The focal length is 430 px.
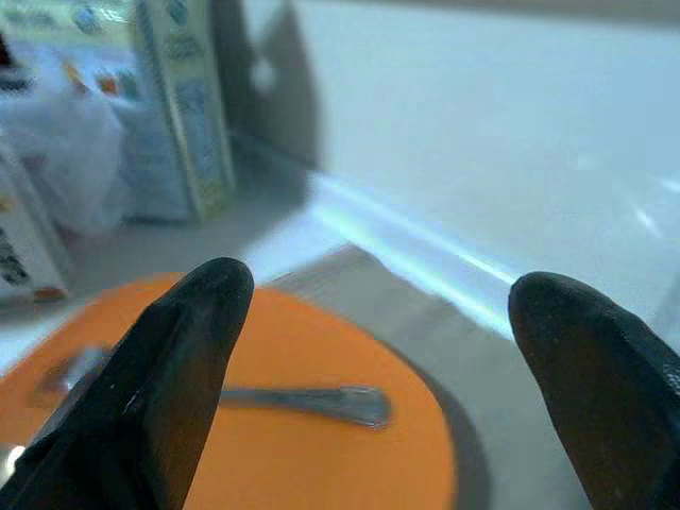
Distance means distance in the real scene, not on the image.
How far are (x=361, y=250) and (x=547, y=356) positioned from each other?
26.5 cm

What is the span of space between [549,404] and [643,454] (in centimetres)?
2.6

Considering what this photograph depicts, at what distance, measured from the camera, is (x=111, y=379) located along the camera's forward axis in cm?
6.2

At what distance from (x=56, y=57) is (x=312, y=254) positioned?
0.760ft

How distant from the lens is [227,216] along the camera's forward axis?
0.40m

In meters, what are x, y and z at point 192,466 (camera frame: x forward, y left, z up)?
(0.075, 0.026, -0.037)

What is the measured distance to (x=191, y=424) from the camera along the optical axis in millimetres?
73

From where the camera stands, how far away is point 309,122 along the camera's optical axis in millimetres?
380

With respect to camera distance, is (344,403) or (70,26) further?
(70,26)

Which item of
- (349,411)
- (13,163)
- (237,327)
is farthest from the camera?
(13,163)

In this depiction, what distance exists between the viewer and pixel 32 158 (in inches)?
10.56

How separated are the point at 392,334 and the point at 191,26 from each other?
0.27m

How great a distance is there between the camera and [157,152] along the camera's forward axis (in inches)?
13.20

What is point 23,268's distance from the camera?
27.5 centimetres

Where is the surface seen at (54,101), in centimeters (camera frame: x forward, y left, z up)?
(28.5, 19.2, 10.1)

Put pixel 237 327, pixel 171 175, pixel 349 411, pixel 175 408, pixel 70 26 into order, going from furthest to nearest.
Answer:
pixel 171 175
pixel 70 26
pixel 349 411
pixel 237 327
pixel 175 408

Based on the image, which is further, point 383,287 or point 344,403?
point 383,287

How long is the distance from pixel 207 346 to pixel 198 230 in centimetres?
32.5

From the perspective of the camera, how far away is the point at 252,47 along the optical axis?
40.1 cm

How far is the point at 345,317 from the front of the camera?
29.0 centimetres

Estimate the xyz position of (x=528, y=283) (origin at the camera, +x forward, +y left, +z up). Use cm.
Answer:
(9.5, -4.1, -0.6)

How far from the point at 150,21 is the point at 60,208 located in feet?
0.47

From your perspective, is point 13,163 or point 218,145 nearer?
point 13,163
